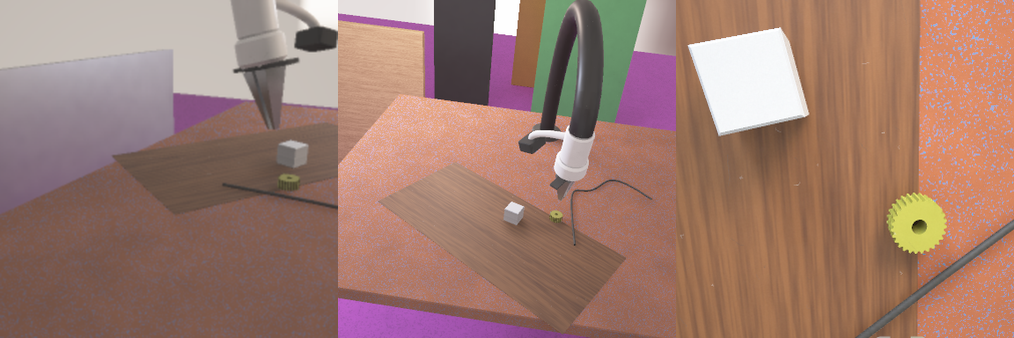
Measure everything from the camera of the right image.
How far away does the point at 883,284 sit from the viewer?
19.5 cm

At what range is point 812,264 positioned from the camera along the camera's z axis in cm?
19.1

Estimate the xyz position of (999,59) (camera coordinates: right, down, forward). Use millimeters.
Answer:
(80, -57, 176)

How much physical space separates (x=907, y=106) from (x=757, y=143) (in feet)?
0.246

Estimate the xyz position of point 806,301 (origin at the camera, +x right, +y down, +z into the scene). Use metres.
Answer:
(-0.021, 0.072, 0.194)

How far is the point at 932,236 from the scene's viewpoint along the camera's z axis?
176 millimetres

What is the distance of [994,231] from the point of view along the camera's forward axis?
0.633 feet

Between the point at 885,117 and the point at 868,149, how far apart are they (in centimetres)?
1.9

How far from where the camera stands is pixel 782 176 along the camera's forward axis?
7.14 inches

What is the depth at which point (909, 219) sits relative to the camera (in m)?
0.174

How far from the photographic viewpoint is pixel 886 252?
191 mm

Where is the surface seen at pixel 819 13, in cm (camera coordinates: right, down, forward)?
(-1.1, -7.1, 16.9)

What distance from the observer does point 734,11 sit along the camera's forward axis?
16.7cm

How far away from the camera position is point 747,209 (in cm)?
18.4
